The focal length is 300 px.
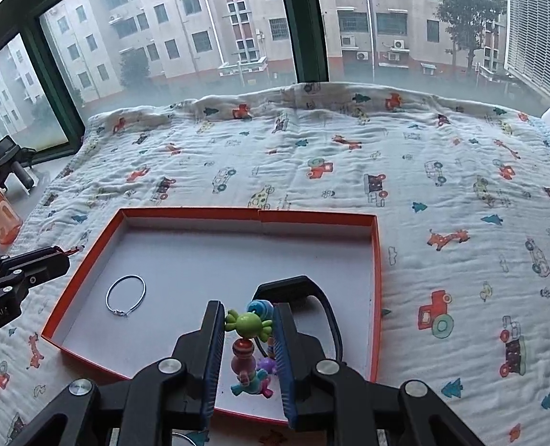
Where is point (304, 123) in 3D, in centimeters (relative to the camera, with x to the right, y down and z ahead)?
(5.0, -16.1, 45.7)

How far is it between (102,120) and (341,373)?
693 mm

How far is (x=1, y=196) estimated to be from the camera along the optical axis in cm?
38.7

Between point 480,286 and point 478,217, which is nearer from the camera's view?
point 480,286

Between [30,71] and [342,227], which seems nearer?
[342,227]

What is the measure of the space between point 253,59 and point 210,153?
0.697ft

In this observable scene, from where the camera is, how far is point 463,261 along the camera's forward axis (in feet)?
0.811

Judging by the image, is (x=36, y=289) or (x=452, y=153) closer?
(x=36, y=289)

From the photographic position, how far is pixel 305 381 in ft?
0.247

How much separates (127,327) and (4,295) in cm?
15.1

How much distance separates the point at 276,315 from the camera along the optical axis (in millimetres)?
111

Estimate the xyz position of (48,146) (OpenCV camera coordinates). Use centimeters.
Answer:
(-70.3, -25.3, 69.8)

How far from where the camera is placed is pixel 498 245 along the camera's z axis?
0.821ft

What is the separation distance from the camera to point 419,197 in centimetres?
31.8

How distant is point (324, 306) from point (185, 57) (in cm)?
52.4

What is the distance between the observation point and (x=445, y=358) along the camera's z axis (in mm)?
187

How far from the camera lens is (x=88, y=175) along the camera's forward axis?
18.87 inches

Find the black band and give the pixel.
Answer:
(321, 303)
